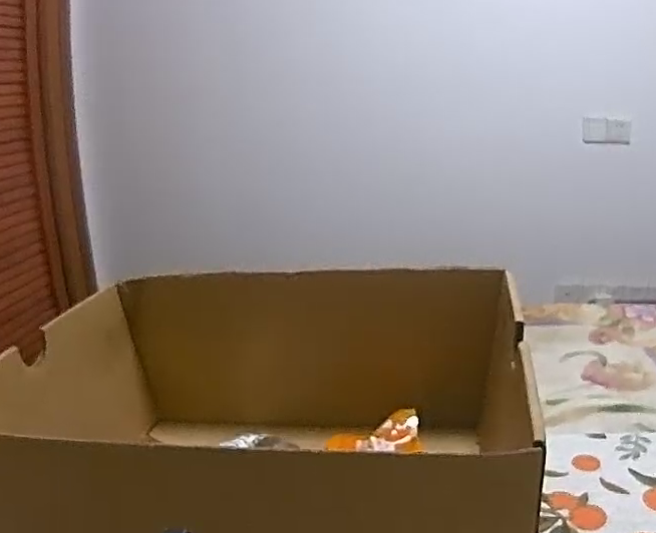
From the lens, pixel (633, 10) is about 1.824 meters away.
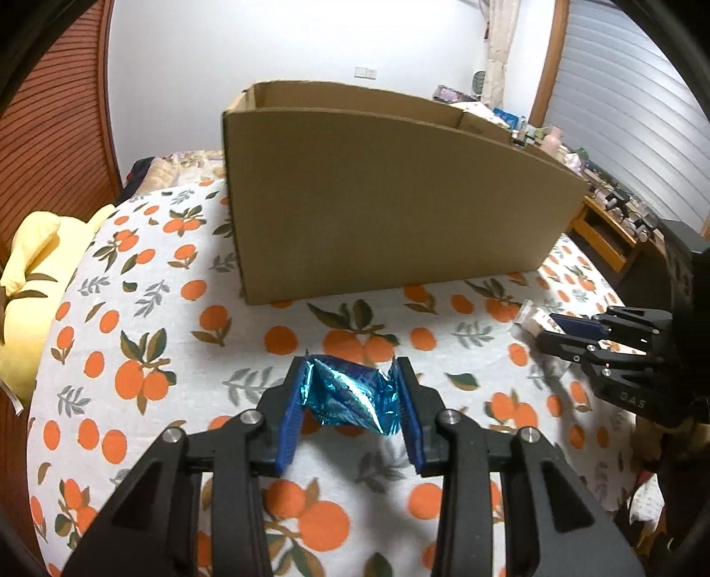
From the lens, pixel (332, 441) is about 0.124 meters away.
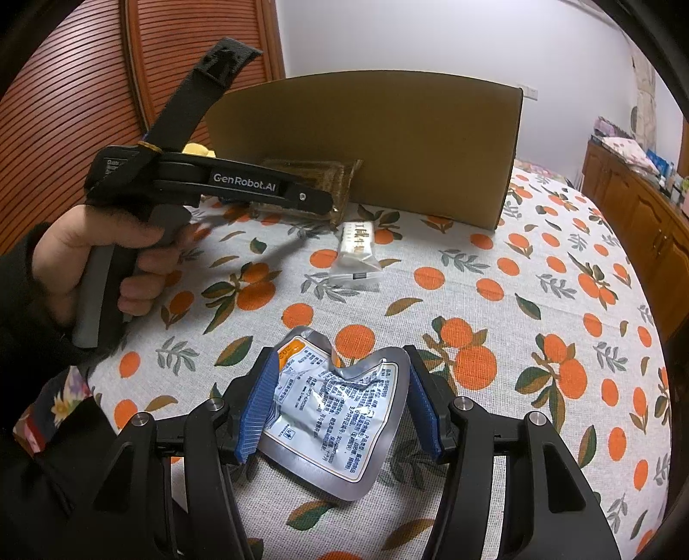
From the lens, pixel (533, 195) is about 0.246 meters away.
